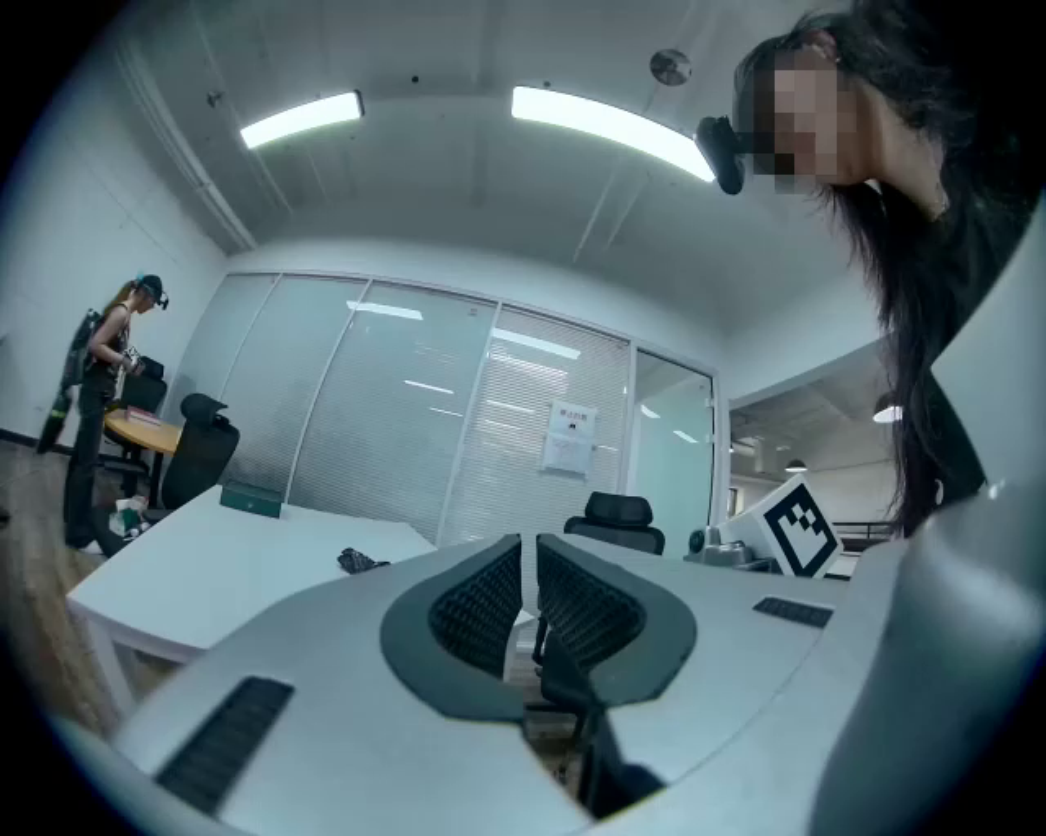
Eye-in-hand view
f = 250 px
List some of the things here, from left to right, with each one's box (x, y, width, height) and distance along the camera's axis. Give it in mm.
- black office chair: [531, 491, 134, 174], 1171 mm
- white paper sign: [541, 400, 57, 75], 1603 mm

